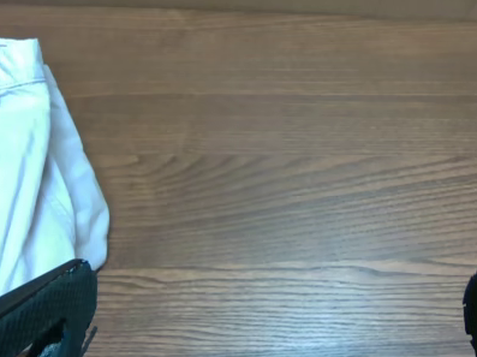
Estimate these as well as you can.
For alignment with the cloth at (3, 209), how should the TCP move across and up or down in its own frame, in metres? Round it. 0.21 metres left and 0.10 metres down
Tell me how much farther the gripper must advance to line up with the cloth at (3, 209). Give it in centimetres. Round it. 17 centimetres
